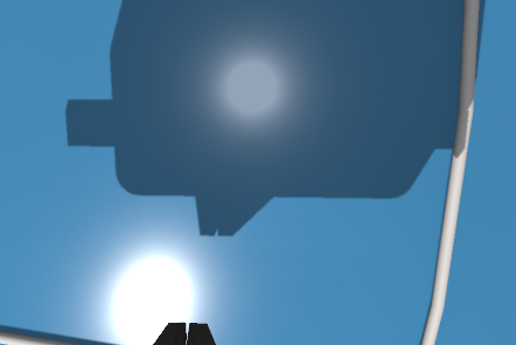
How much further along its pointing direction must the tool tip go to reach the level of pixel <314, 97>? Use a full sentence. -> Along the tool axis, pixel <314, 97> sits beyond the tool tip by 28 mm.
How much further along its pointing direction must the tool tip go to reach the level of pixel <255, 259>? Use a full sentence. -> Along the tool axis, pixel <255, 259> sits beyond the tool tip by 26 mm.
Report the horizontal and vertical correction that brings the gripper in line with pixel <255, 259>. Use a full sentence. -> You point straight at pixel <255, 259> after moving 18 mm to the right and 6 mm up.
